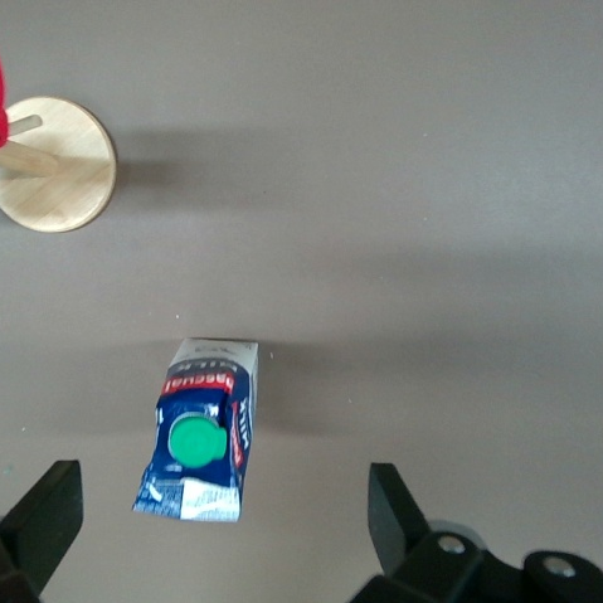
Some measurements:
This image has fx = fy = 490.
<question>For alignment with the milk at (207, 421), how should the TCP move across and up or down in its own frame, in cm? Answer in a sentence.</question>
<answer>The alignment correction needed for the milk at (207, 421) in the end effector's frame is 2.1 cm to the left and 2.2 cm down.</answer>
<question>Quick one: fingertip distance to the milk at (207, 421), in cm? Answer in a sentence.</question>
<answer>From the fingertips, the distance to the milk at (207, 421) comes to 14.4 cm.</answer>
